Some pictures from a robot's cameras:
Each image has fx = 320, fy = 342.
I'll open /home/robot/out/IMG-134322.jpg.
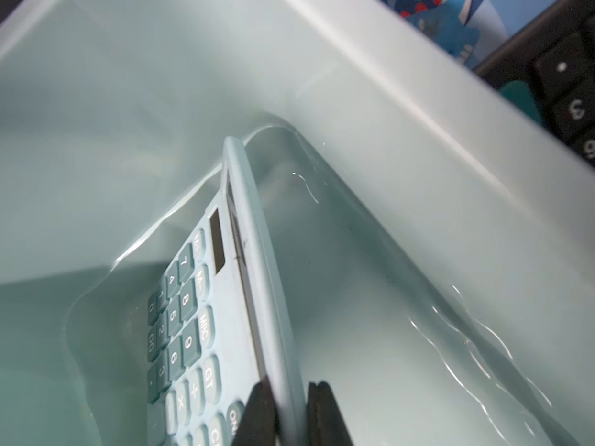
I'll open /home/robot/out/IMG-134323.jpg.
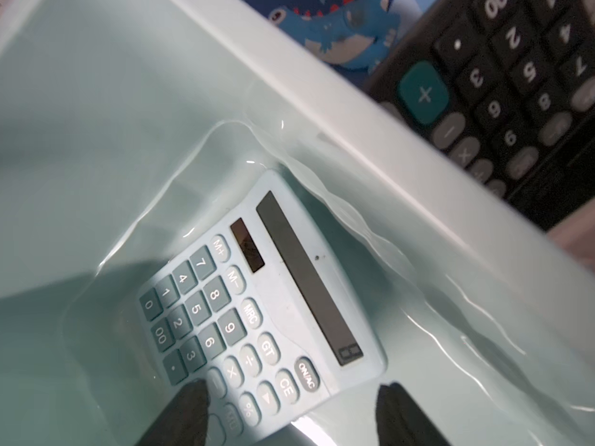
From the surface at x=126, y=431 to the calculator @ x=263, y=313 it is 11.2 centimetres.
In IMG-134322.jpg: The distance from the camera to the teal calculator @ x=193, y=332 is 15.6 centimetres.
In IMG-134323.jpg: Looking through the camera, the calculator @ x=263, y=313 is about 19.1 centimetres away.
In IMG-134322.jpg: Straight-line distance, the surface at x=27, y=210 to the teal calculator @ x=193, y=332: 8.5 centimetres.
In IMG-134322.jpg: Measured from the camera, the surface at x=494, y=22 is 16.1 centimetres away.
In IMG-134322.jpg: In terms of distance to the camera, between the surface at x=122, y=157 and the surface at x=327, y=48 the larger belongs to the surface at x=122, y=157.
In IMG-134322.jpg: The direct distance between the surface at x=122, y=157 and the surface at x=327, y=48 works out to 10.8 centimetres.
